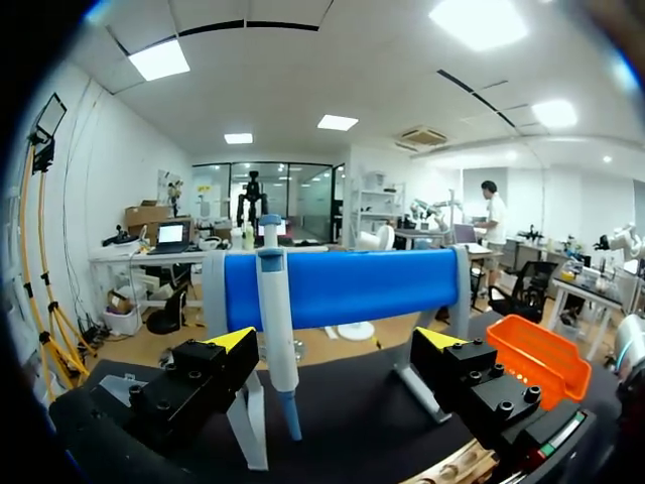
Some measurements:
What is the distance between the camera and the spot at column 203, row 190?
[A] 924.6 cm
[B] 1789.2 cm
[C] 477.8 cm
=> C
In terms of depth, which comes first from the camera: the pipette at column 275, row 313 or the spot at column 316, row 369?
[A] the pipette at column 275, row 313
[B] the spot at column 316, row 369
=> A
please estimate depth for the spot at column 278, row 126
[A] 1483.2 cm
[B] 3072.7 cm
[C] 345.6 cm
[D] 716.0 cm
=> C
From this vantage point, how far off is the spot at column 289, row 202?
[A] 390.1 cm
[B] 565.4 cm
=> B
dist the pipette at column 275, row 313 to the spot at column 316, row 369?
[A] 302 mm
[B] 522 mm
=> A
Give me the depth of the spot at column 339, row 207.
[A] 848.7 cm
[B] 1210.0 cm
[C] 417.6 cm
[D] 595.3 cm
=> D
